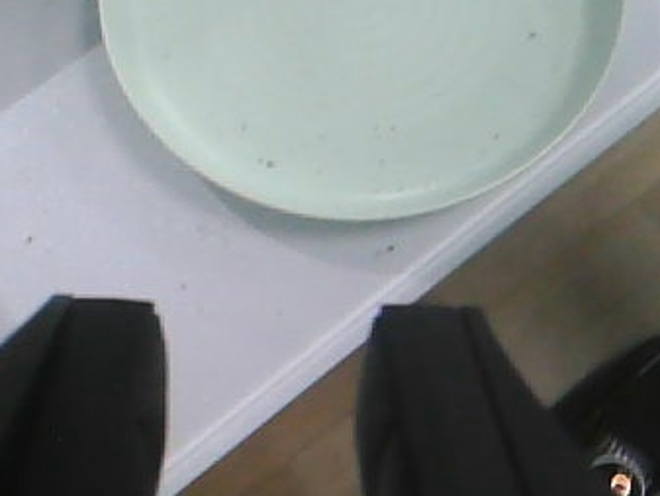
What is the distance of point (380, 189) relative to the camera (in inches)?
12.97

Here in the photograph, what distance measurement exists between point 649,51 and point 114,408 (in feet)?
0.98

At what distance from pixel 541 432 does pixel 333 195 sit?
0.24m

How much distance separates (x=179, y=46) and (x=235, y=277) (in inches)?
3.45

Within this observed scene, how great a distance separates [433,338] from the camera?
0.351 feet

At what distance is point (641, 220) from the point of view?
1.11m

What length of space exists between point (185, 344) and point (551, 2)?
6.94 inches

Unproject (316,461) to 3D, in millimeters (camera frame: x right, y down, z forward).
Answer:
(-16, 232, 1087)

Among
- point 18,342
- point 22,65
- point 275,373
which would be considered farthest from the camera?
point 22,65

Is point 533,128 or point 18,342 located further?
point 533,128

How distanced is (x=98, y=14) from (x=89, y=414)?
28.9 cm

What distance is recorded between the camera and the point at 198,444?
32.2cm

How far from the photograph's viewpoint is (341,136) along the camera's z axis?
1.098ft

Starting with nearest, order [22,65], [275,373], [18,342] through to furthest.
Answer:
[18,342] → [275,373] → [22,65]

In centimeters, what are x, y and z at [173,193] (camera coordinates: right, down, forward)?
(-5.6, -1.9, 33.8)

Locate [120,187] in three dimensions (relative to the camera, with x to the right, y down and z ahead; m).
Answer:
(-0.075, -0.021, 0.339)

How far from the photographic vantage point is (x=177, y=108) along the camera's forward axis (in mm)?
338

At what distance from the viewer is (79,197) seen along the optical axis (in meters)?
0.34

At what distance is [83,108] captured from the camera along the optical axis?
346 mm

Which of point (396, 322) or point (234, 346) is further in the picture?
point (234, 346)

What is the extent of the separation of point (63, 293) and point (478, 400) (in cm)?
25.6

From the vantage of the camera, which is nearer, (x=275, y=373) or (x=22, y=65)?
(x=275, y=373)

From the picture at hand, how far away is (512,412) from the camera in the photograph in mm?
95
